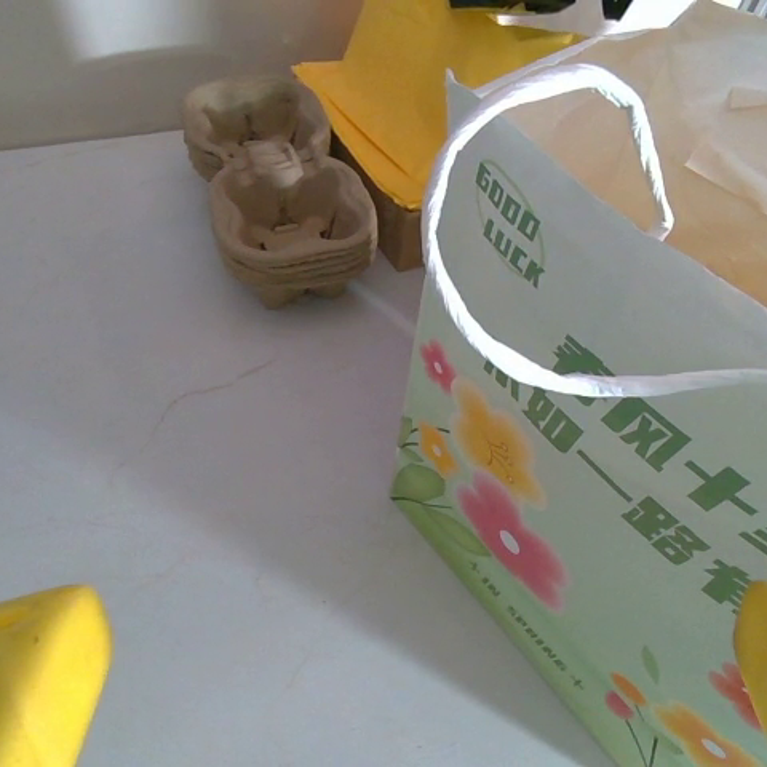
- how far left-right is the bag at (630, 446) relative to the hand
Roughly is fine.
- Roughly 6 cm to the right.
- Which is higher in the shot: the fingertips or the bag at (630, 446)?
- In the shot, the bag at (630, 446) appears higher than the fingertips.
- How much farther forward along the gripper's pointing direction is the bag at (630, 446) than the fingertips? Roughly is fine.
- Approx. 8 cm.
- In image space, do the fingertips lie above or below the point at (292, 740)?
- The fingertips appear above the point at (292, 740) in the image.
